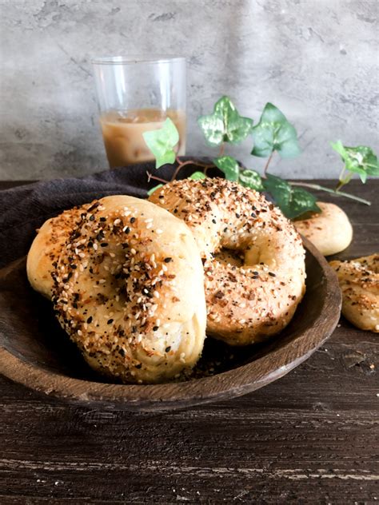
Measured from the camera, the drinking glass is 0.626 m away.
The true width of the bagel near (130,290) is 0.109 m.
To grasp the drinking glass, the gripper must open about 0.080 m.
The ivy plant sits 0.570 m from the camera.
